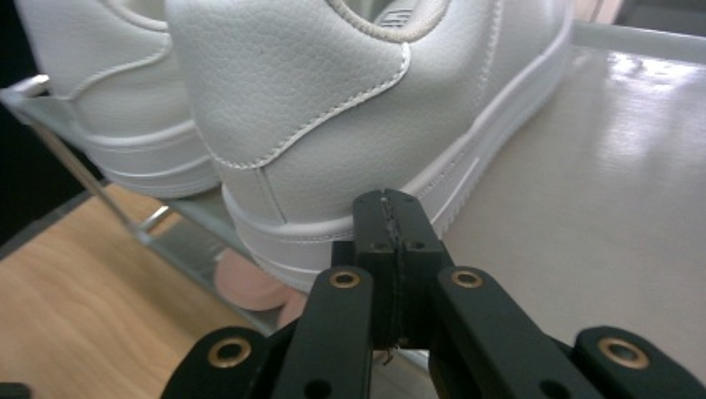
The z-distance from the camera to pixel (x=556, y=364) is 5.1 cm.
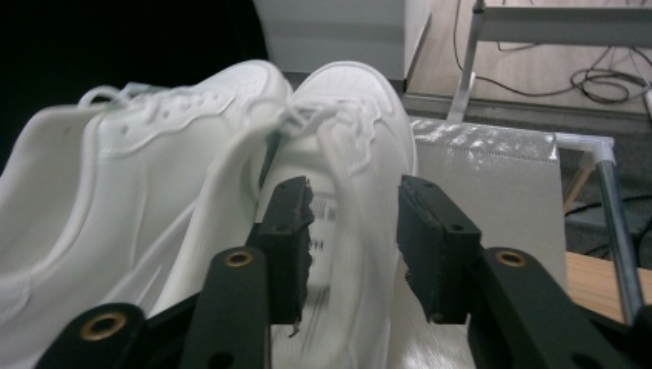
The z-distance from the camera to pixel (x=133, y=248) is 17.6 cm.
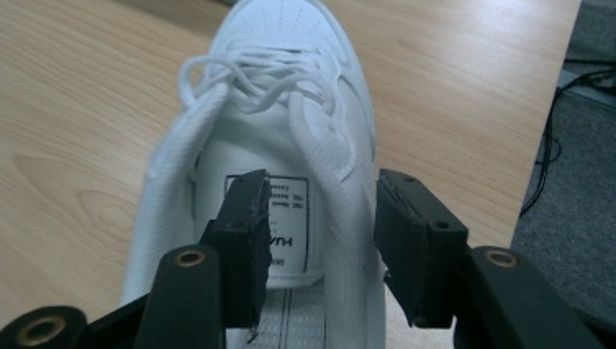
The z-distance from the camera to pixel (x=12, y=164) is 21.9 cm.
